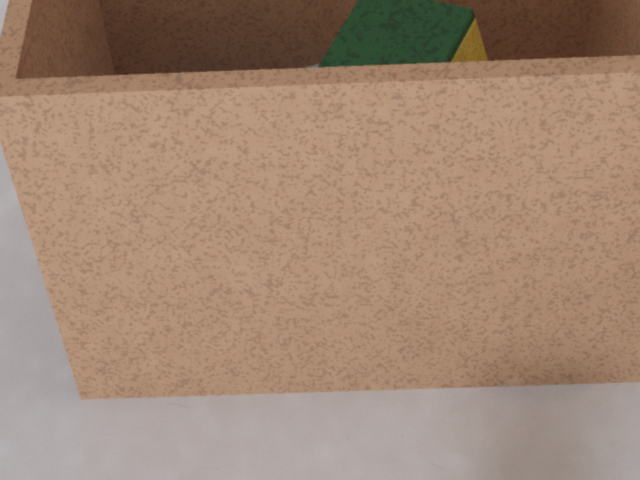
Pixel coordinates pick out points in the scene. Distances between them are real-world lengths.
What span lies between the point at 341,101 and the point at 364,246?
93 mm

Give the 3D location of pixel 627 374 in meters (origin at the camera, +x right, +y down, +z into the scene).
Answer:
(0.162, 0.071, 0.706)

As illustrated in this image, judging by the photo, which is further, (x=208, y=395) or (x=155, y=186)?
(x=208, y=395)

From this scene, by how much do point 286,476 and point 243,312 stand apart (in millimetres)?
89

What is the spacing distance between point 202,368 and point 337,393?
7.4cm

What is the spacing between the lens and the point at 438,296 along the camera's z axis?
656 mm

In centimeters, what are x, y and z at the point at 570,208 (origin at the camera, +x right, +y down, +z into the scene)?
(11.4, -1.4, 60.9)

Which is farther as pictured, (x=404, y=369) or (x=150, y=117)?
(x=404, y=369)

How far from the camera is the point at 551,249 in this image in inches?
24.80

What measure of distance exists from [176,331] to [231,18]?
196mm

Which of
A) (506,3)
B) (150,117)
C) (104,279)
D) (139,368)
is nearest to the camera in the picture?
(150,117)

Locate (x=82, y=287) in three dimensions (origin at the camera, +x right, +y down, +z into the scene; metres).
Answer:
(-0.115, 0.023, 0.649)

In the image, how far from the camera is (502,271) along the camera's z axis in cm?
64.2

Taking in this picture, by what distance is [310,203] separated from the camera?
0.605 meters

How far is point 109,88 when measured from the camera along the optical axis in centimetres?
55.5

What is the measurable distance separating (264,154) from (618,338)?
0.221 metres

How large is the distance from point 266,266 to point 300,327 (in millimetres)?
50

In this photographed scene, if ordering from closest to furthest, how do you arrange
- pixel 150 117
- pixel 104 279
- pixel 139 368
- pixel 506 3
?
pixel 150 117 → pixel 104 279 → pixel 139 368 → pixel 506 3

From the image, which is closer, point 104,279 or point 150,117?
point 150,117

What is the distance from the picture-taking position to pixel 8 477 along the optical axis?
0.690 m

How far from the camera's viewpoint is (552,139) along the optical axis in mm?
576

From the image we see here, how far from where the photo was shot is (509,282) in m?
0.648

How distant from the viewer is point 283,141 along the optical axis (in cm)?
57.6
